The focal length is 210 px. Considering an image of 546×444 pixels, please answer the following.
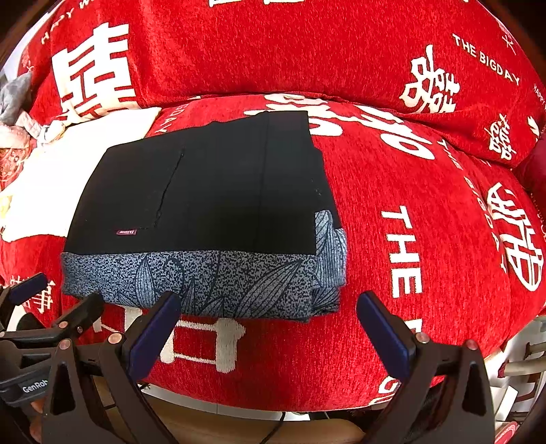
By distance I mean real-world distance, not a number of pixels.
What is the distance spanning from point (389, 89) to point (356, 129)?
0.163 metres

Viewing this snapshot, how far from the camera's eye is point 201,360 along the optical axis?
0.531ft

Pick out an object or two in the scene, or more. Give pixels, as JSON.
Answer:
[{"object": "red back cushion", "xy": [273, 48]}, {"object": "blue-grey speckled band", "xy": [191, 280]}]

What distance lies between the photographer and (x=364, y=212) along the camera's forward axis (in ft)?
0.703

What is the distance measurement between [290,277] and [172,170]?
0.139m

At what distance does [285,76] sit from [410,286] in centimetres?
41.5

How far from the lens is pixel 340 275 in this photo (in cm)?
12.8

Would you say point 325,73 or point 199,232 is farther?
point 325,73

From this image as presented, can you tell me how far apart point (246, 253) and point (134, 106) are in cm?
54.5

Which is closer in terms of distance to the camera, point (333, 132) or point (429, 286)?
point (429, 286)

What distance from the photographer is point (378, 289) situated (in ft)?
0.581

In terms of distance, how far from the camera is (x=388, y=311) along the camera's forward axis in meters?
0.082

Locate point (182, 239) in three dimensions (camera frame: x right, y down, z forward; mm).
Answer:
(-59, 5, 138)

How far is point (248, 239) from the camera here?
0.136 metres

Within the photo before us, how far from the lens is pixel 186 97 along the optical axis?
1.255ft

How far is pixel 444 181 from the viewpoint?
251mm

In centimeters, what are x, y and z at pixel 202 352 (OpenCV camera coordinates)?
(-6.0, 11.0, 16.4)
